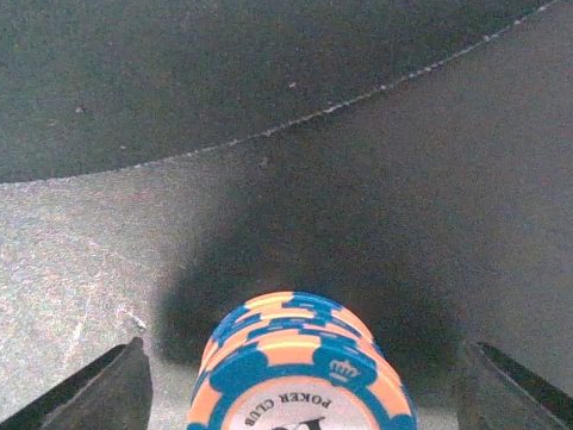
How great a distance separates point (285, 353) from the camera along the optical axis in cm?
7.7

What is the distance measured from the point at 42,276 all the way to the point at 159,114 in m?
0.045

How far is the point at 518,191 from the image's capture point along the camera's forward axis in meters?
0.090

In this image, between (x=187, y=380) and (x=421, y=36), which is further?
(x=187, y=380)

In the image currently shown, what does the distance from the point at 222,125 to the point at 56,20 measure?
0.119 feet

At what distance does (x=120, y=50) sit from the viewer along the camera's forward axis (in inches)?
3.40

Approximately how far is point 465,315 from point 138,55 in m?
0.083

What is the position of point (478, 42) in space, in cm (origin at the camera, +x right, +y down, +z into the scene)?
(3.5, -3.1, 8.3)

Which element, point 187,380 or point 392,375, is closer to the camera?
point 392,375

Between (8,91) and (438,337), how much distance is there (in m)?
0.100

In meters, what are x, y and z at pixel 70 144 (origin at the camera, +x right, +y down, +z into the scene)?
(-0.043, -0.014, 0.092)

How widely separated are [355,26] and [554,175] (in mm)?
48

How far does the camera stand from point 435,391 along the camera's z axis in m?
0.103

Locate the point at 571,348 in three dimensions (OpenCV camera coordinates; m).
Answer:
(0.060, 0.028, 0.098)

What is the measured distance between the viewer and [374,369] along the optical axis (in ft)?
0.253

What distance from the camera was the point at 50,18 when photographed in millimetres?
86

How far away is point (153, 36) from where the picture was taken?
0.085 m

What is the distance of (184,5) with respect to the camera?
0.084 m

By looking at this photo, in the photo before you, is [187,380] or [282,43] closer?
[282,43]

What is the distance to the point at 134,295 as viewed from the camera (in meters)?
0.101
